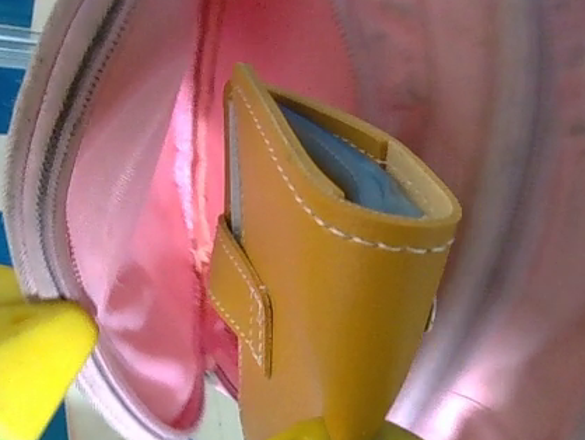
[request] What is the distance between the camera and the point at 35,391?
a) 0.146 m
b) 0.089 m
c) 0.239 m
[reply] a) 0.146 m
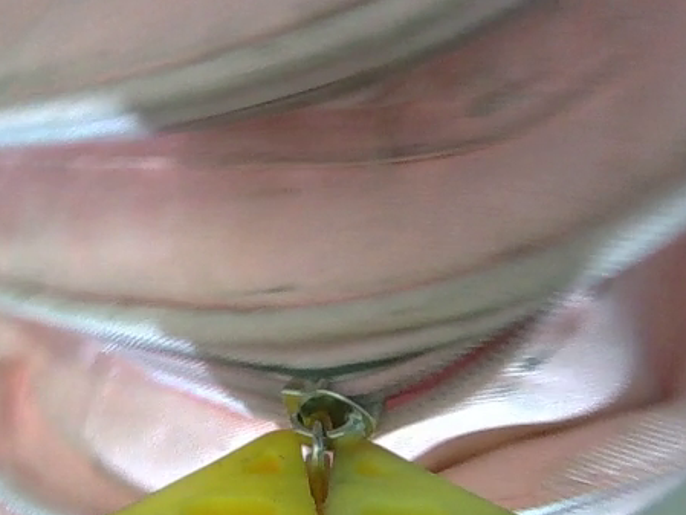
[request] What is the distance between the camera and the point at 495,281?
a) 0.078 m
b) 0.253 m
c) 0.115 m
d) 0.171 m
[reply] d) 0.171 m
